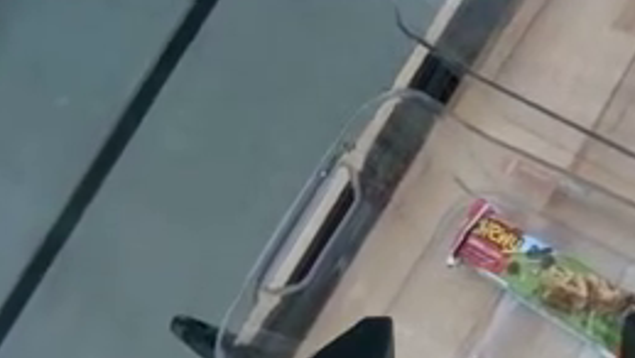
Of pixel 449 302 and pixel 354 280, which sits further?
pixel 354 280

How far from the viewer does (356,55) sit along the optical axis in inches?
69.83

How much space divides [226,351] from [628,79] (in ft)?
0.94

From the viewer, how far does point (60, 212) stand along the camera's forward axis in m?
2.15

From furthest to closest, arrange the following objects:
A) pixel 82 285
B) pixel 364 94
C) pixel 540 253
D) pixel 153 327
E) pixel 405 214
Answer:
pixel 82 285, pixel 153 327, pixel 364 94, pixel 405 214, pixel 540 253

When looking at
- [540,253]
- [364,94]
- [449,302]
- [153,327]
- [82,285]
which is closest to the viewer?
[540,253]

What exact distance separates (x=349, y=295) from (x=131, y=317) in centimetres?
146.6

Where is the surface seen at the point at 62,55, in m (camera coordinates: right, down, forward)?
(-0.709, -0.348, 2.404)

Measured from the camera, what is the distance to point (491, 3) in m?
0.50

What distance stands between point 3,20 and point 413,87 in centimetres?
241.5

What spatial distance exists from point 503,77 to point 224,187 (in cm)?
140.6

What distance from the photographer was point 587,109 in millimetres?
445

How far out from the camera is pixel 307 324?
0.49 m

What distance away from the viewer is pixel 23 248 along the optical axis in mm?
2175

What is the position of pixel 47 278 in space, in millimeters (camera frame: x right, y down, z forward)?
(-658, 250, 2083)

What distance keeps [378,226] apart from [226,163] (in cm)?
140.2

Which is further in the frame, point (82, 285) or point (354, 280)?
point (82, 285)

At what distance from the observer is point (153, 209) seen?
6.419 feet

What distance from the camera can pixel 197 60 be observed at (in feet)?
6.81

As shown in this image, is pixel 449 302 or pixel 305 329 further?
pixel 305 329

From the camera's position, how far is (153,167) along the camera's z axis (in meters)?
2.01

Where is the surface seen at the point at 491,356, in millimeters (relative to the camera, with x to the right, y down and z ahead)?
(95, 97, 420)

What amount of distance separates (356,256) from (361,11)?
1392 millimetres
